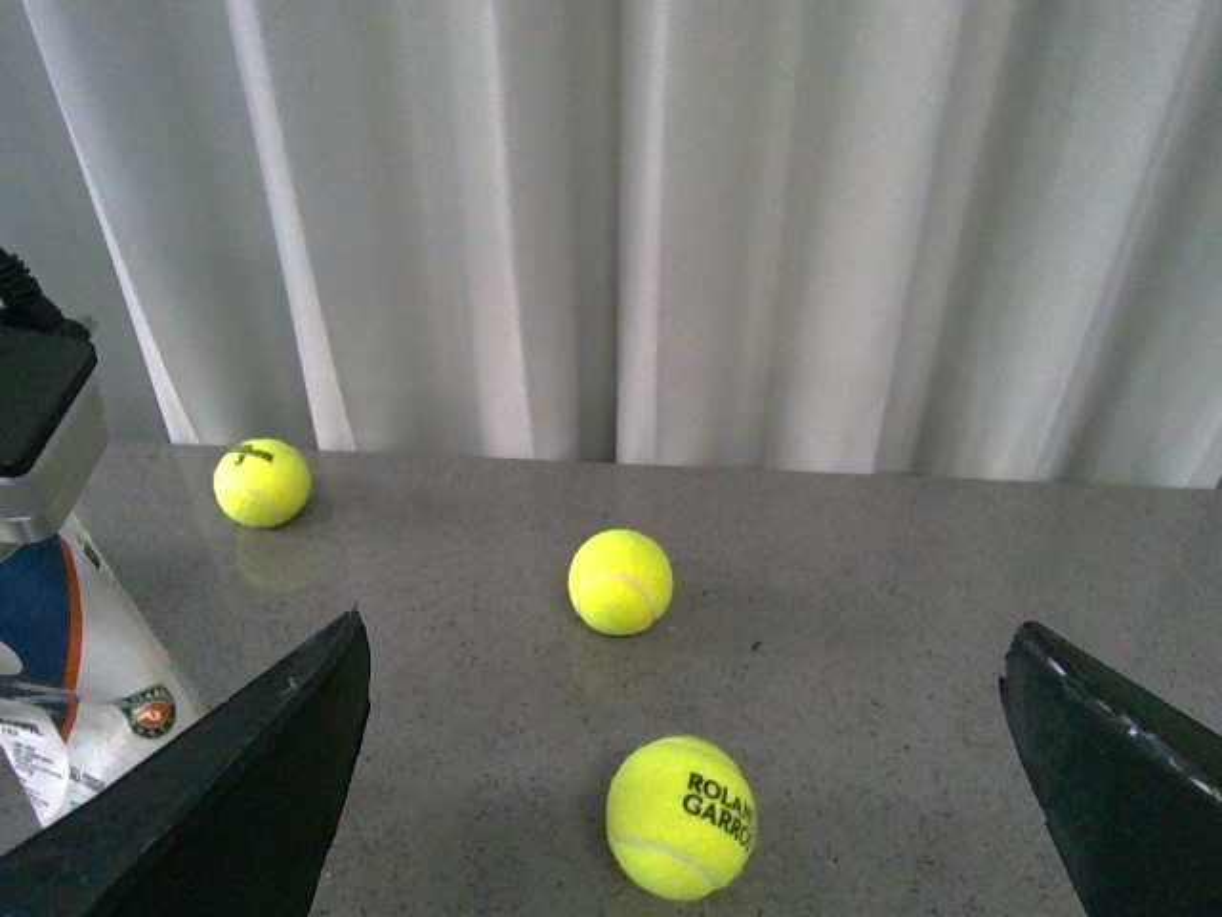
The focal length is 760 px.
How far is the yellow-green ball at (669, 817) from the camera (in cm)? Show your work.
Real span ≈ 6.6 cm
Endpoints: (608, 817), (757, 817)
Apparent span = 757 - 608 = 149 px
Distance = focal length × real span / apparent span = 760 × 6.6 / 149 = 33.7 cm
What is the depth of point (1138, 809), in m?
0.076
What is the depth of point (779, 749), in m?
0.420
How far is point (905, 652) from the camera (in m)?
0.486
